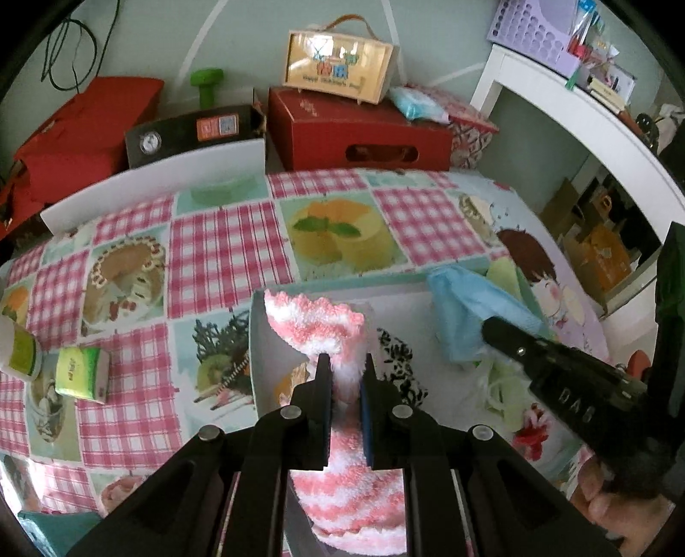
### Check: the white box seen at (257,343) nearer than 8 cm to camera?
No.

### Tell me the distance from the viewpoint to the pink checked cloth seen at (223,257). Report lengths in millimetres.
237

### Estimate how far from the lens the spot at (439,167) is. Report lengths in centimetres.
47.5

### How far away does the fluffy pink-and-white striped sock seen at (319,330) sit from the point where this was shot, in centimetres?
11.8

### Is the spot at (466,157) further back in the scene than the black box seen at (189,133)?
Yes.

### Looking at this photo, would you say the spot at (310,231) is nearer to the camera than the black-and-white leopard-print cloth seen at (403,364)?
No.

